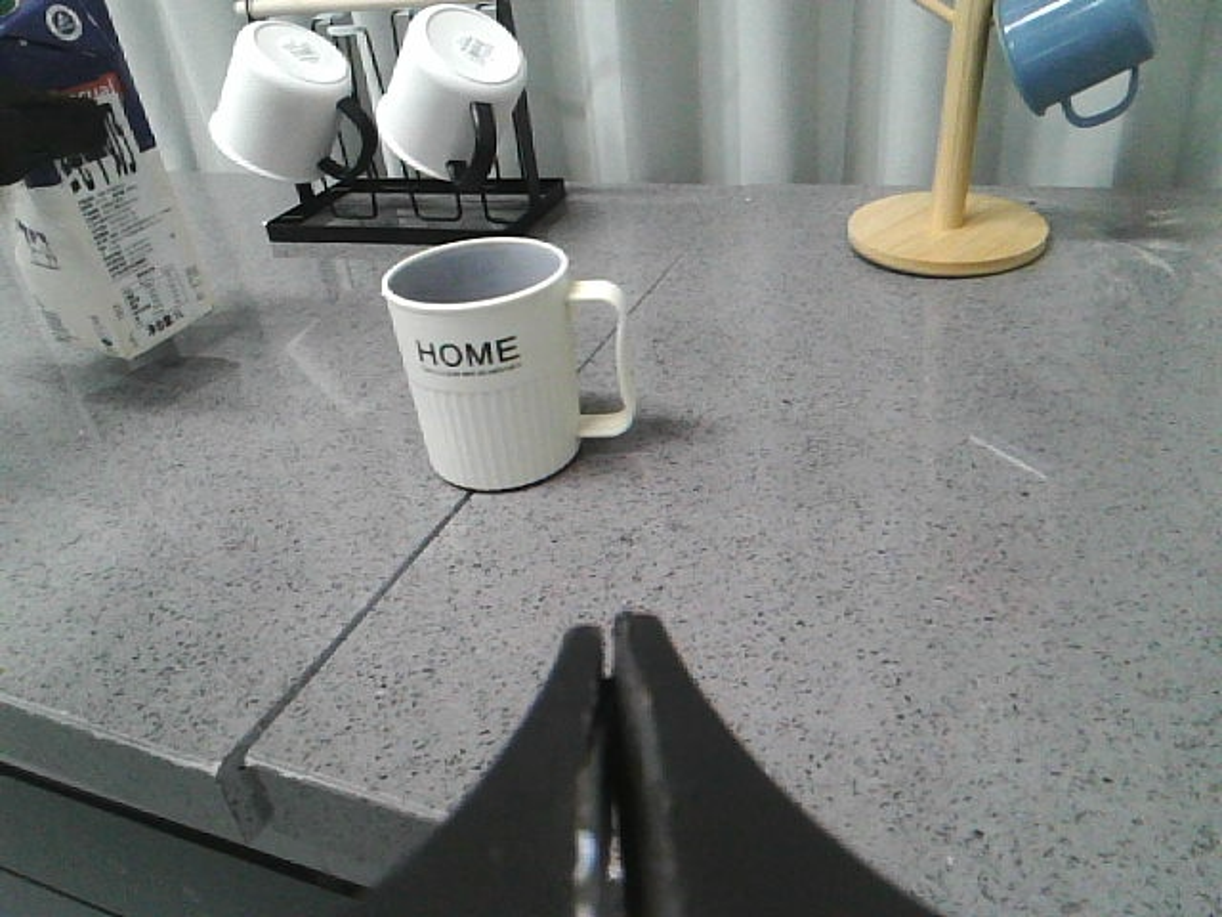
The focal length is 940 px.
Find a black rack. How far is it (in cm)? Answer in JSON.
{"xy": [413, 209], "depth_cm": 79.0}
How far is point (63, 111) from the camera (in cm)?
46.4
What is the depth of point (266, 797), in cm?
32.1
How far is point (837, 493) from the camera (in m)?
0.41
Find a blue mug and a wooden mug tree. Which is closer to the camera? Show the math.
Blue mug: at (1066, 46), depth ~ 53.3 cm
Wooden mug tree: at (948, 230), depth ~ 62.5 cm
Depths: 53.3 < 62.5
Answer: blue mug
